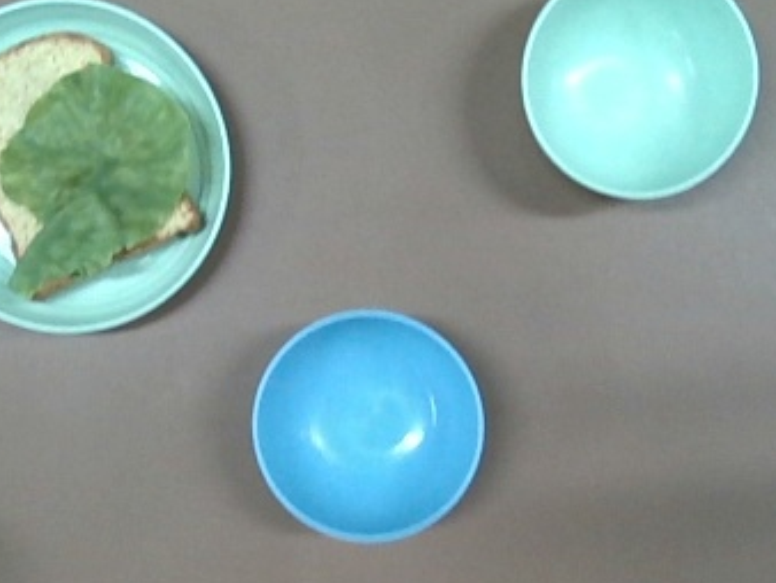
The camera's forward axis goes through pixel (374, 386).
Query: Suppose the camera sits at the origin with axes x right, y down, z forward. Where, in cm, is the lettuce?
Result: (-16.4, -13.5, 52.9)
